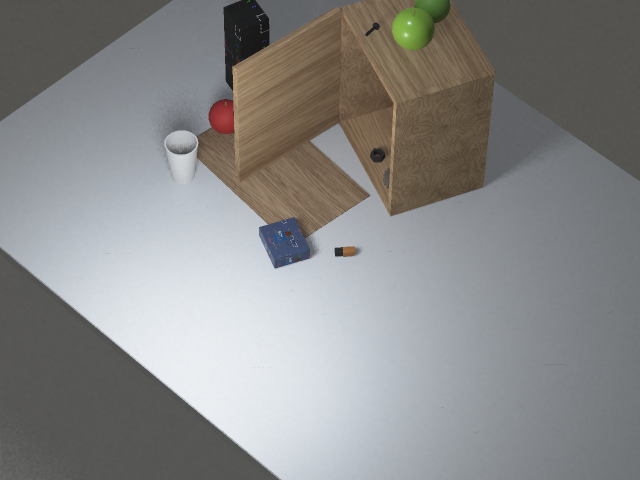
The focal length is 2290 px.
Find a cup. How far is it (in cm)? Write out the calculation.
Location: (181, 155)
Opposite edges: (181, 130), (181, 183)
Size in the image = 183 - 130 = 53 px
Real size ≈ 10.7 cm
Distance = focal length * real size / size in the image = 2290 * 10.7 / 53 = 462.3 cm
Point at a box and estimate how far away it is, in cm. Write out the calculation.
Location: (284, 242)
Opposite edges: (265, 248), (303, 237)
Size in the image = sqrt((303 - 265)^2 + (248 - 237)^2) = 40 px
Real size ≈ 7.8 cm
Distance = focal length * real size / size in the image = 2290 * 7.8 / 40 = 446.6 cm
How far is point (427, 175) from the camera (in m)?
4.467
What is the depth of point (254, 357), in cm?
430.4
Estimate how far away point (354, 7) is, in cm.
441.8
